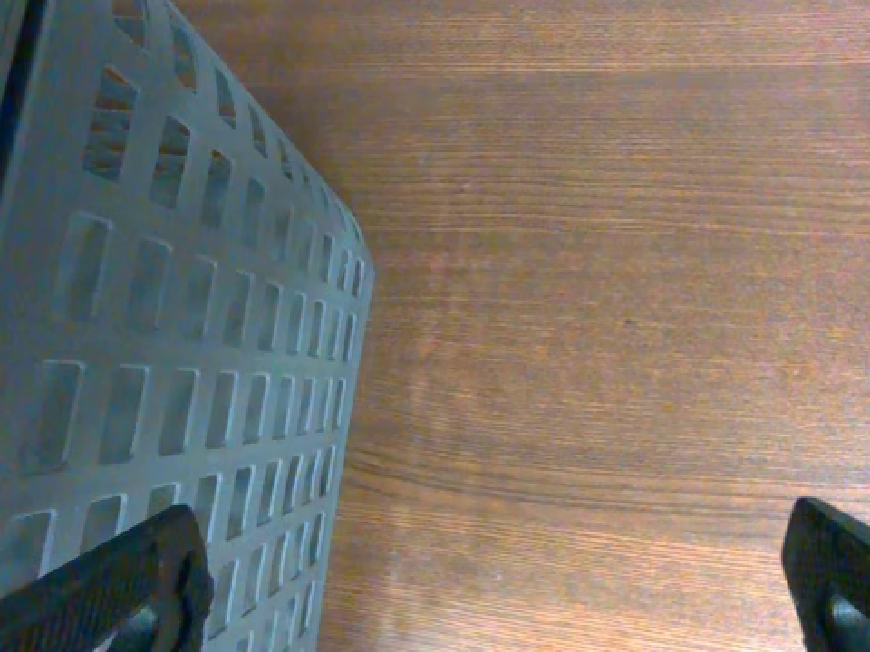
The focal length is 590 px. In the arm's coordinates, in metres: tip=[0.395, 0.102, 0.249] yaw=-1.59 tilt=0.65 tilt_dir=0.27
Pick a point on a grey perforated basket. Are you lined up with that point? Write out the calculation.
Grey perforated basket: pixel (116, 363)
Where the gripper would land, going straight down: (590, 454)
Offset right in the image ≈ -0.113 m
Offset up in the image ≈ 0.033 m
Image right, in the arm's axes = (cos(yaw), sin(yaw)) = (cos(-1.59), sin(-1.59)) = (-0.019, -1.000)
Image up, in the arm's axes = (-sin(yaw), cos(yaw)) = (1.000, -0.019)
Move = offset right × image right + offset up × image up = -0.113 × (-0.019, -1.000) + 0.033 × (1.000, -0.019) = (0.035, 0.112) m
New position = tip + move = (0.395, 0.102) + (0.035, 0.112) = (0.430, 0.214) m
Length of the move = √(0.035² + 0.112²) = 0.117 m
Lined up (within 0.02 m)? 0.117 ≥ 0.02, so no
